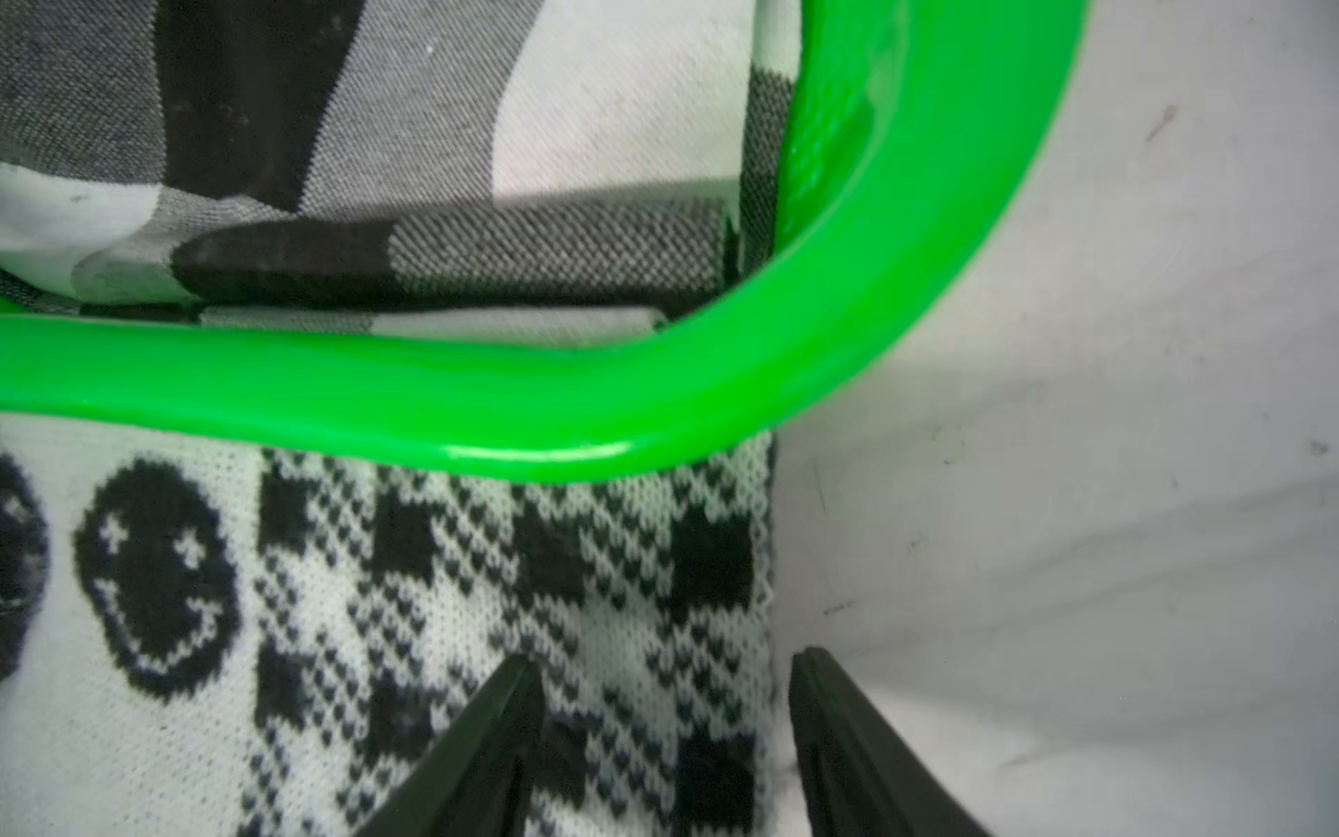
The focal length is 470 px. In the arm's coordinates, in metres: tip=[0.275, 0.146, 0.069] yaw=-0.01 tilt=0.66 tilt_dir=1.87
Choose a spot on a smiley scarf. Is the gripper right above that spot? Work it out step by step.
Smiley scarf: at (434, 579)
Going straight down, the gripper lands at: (674, 663)
Gap right in the picture: about -0.058 m
Gap up in the picture: about 0.015 m
Picture right, in the arm's axes = (cos(yaw), sin(yaw)) = (cos(-0.01), sin(-0.01)) = (1.000, -0.010)
Picture up, in the arm's axes = (-sin(yaw), cos(yaw)) = (0.010, 1.000)
Move = gap right * picture right + gap up * picture up = -0.058 * (1.000, -0.010) + 0.015 * (0.010, 1.000) = (-0.058, 0.016) m
Target = tip + move = (0.275, 0.146) + (-0.058, 0.016) = (0.217, 0.162) m
Distance to move = sqrt((-0.058)^2 + 0.016^2) = 0.060 m
Lined up (within 0.02 m)? 0.060 >= 0.02, so no
